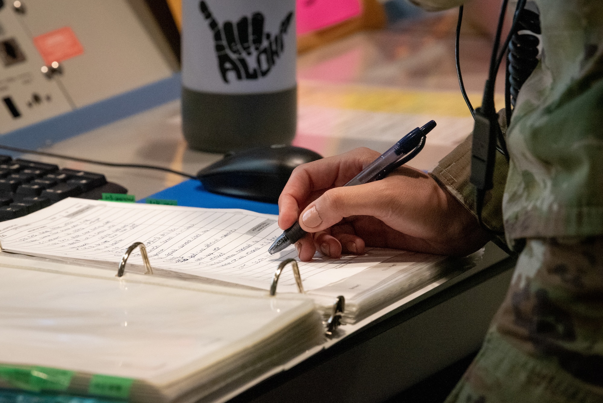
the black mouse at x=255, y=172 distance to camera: 82 centimeters.
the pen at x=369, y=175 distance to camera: 70 centimeters.
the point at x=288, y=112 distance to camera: 98 centimeters.
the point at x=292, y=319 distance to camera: 56 centimeters.
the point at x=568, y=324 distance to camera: 53 centimeters.
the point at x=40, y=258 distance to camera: 68 centimeters.
